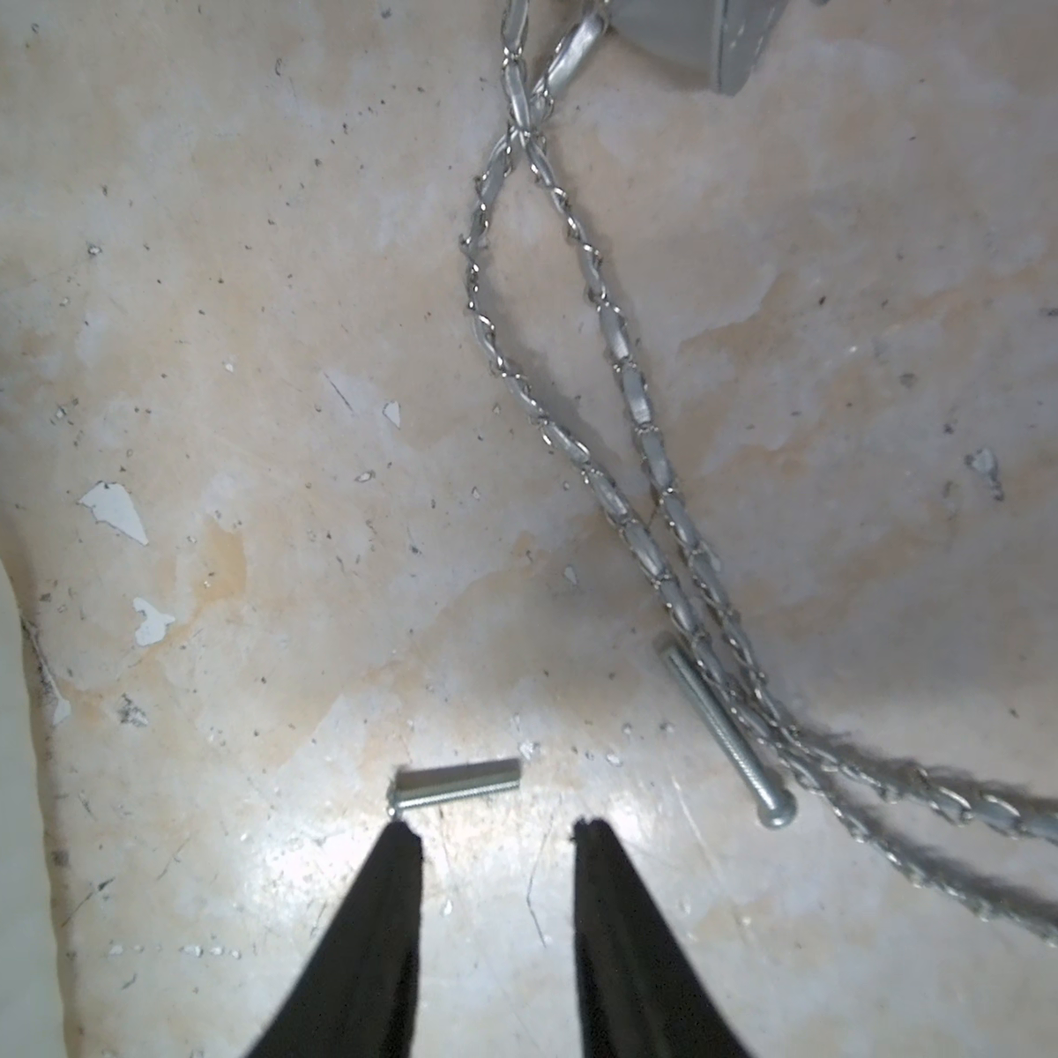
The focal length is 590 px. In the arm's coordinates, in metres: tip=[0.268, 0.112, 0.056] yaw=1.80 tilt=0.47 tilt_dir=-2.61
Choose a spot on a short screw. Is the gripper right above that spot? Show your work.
Short screw: pixel (458, 786)
Where the gripper would land: (493, 746)
Error right in the image ≈ -0.008 m
Error up in the image ≈ -0.009 m
Image right, in the arm's axes = (cos(yaw), sin(yaw)) = (cos(1.80), sin(1.80)) = (-0.227, 0.974)
Image up, in the arm's axes = (-sin(yaw), cos(yaw)) = (-0.974, -0.227)
Move = error right · image right + error up · image up = -0.008 · (-0.227, 0.974) + (-0.009) · (-0.974, -0.227) = (0.011, -0.006) m
Target = tip + move = (0.268, 0.112) + (0.011, -0.006) = (0.279, 0.106) m
Length of the move = √(0.011² + (-0.006)²) = 0.013 m
Lined up (within 0.02 m)? 0.013 < 0.02, so yes
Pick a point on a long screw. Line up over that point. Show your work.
Long screw: pixel (721, 728)
Where the gripper would land: (493, 746)
Error right in the image ≈ 0.051 m
Error up in the image ≈ 0.008 m
Image right, in the arm's axes = (cos(yaw), sin(yaw)) = (cos(1.80), sin(1.80)) = (-0.227, 0.974)
Image up, in the arm's axes = (-sin(yaw), cos(yaw)) = (-0.974, -0.227)
Move = error right · image right + error up · image up = 0.051 · (-0.227, 0.974) + 0.008 · (-0.974, -0.227) = (-0.019, 0.048) m
Target = tip + move = (0.268, 0.112) + (-0.019, 0.048) = (0.249, 0.160) m
Length of the move = √((-0.019)² + 0.048²) = 0.052 m
Lined up before moving (within 0.02 m)? 0.052 ≥ 0.02, so no
